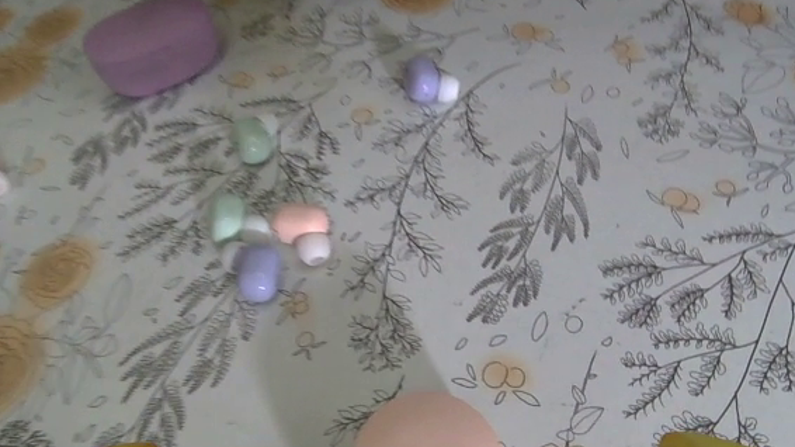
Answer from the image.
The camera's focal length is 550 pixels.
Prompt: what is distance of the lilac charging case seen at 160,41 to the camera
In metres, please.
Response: Around 0.244 m

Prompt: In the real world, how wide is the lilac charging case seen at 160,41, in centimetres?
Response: Around 5.7 cm

